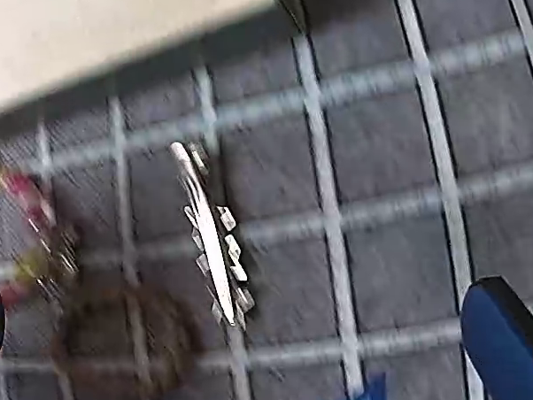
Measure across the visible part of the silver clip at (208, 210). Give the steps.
Physical span ~ 6.8 cm
Opposite edges: (192, 143), (237, 327)
Span in the image = sqrt((237 - 192)**2 + (327 - 143)**2) = 189 px
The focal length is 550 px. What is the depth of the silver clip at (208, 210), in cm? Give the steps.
Distance from the camera = focal length * physical span / span in the image = 550 * 6.8 / 189 = 19.8 cm
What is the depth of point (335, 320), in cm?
16.9
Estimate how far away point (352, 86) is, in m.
0.182
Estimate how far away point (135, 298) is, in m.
0.197
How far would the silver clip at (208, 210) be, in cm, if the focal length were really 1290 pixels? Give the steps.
Distance from the camera = focal length * physical span / span in the image = 1290 * 6.8 / 189 = 46.4 cm
